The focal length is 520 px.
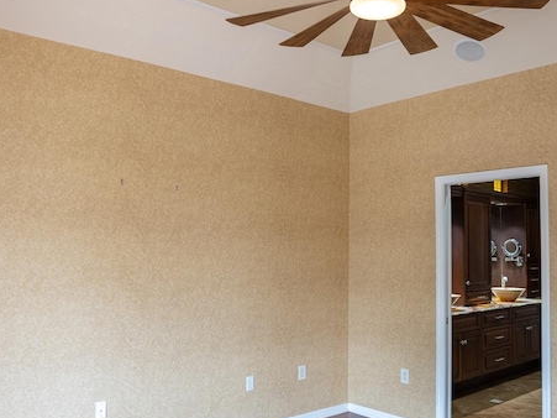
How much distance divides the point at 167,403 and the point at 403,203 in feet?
8.55

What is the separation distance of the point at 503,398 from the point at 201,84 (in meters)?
4.30

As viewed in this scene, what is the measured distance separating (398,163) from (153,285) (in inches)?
95.8

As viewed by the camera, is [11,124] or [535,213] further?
[535,213]

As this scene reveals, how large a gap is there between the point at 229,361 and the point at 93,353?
1116mm

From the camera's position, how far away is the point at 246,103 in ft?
14.4

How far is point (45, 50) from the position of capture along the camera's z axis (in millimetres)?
3352

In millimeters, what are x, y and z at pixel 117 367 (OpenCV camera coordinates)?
(-1103, 1090, 3558)

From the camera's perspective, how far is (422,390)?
4442mm

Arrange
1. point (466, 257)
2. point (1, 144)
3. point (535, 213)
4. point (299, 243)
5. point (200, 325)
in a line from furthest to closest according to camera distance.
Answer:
point (535, 213) → point (466, 257) → point (299, 243) → point (200, 325) → point (1, 144)

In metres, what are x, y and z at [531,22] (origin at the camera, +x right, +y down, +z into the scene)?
(1.73, -1.27, 3.62)

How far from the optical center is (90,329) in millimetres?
3456

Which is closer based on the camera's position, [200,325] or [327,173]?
[200,325]

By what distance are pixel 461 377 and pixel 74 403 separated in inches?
149

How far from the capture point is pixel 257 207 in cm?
442

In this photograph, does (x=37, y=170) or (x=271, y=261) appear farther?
(x=271, y=261)

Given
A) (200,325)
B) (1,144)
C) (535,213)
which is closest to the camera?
(1,144)

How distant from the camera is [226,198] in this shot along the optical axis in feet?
13.9

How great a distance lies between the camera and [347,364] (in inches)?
197

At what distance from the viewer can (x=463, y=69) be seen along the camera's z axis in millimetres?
4203

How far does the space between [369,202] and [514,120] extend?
4.86ft

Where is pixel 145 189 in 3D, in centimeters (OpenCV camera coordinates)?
(-96, -14, 376)

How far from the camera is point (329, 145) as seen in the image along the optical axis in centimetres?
501
